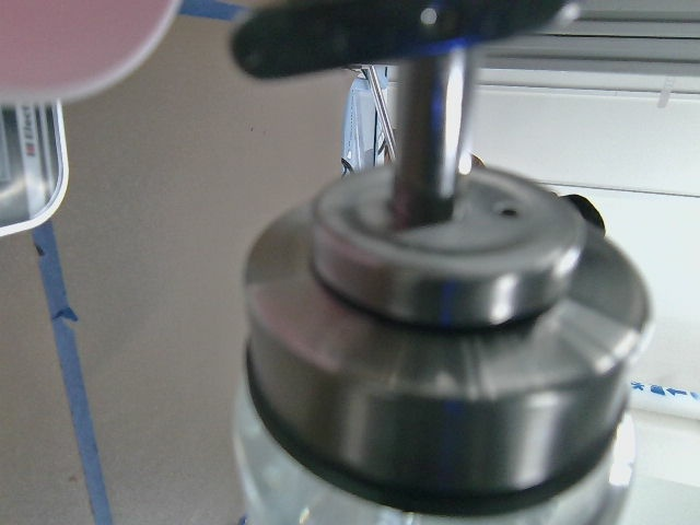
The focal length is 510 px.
Q: In this image, which is closer: the spot at <432, 412> or the spot at <41, 36>? Reply in plain English.
A: It looks like the spot at <41, 36> is nearer.
Q: In this image, which is closer: the spot at <424, 136> or the spot at <51, 329>? Reply in plain English.
A: It looks like the spot at <424, 136> is nearer.
Q: In this image, which is closer: the spot at <563, 212> or the spot at <444, 435>? Reply in plain English.
A: It looks like the spot at <444, 435> is nearer.
Q: i need the depth for the spot at <480, 488>
Report lengths in m. Reply in plain English.
A: It's 0.152 metres away.
Q: I need the actual distance from the spot at <444, 435> to the spot at <51, 329>, not the on-screen one. Report lengths in m. Reply in plain English.
A: Around 0.167 metres, point to point.
Q: How far is the spot at <563, 212> away from the spot at <480, 488>? Report lengths in m. Reply in plain English.
A: approx 0.106 metres
Q: Please compute the straight-line distance between the spot at <41, 36> and the spot at <424, 136>. Report lengths in m. Reply in plain English.
A: Close to 0.111 metres.
